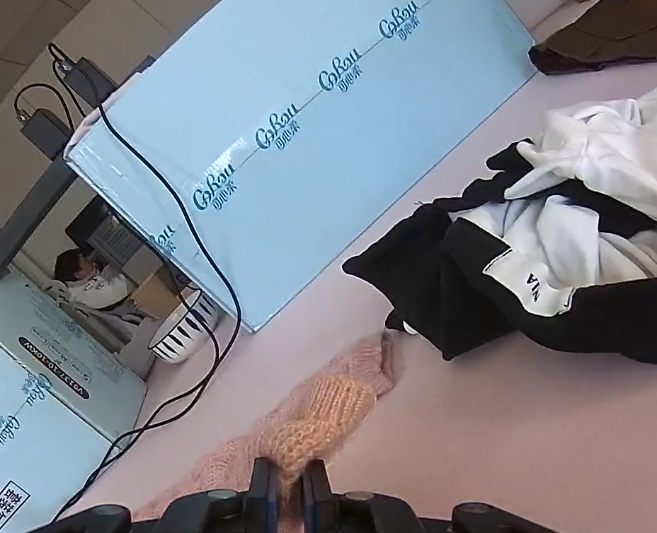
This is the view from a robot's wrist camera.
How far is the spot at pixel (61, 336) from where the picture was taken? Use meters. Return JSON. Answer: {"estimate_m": 0.66}
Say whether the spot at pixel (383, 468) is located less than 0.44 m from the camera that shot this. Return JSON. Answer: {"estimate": true}
